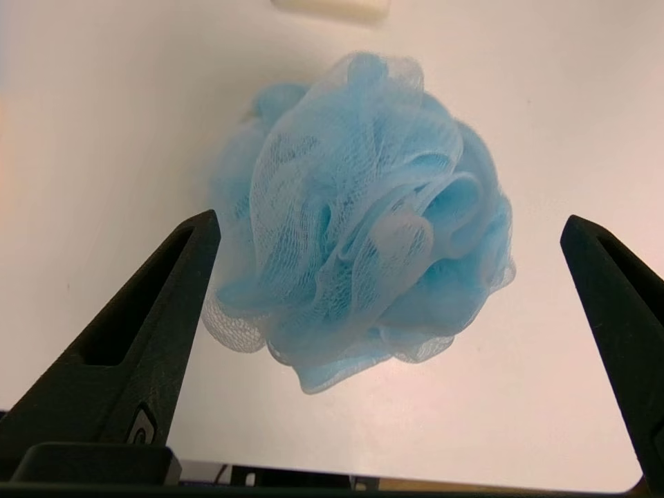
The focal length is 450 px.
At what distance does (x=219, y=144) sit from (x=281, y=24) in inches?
4.04

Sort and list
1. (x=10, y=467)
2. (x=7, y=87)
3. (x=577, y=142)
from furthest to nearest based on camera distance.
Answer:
(x=577, y=142) → (x=7, y=87) → (x=10, y=467)

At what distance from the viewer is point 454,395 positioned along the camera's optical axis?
356mm

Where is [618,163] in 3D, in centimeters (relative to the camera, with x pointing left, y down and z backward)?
(-24.2, -7.2, -36.7)

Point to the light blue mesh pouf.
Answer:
(361,228)

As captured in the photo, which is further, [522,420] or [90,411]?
[522,420]

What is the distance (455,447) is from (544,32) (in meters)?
0.35

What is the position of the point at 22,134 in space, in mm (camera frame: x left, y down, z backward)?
(224, -83, -333)

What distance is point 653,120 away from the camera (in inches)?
14.53

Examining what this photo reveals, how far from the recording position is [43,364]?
1.097 ft

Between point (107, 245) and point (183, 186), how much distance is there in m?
0.07

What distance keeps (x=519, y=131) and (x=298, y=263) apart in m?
0.29

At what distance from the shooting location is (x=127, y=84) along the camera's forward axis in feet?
1.11

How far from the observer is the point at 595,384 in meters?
0.37

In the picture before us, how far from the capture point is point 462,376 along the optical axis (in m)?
0.36

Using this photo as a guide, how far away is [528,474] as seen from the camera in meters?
0.36

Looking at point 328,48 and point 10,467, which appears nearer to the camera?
point 10,467

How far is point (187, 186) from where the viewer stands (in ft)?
1.12
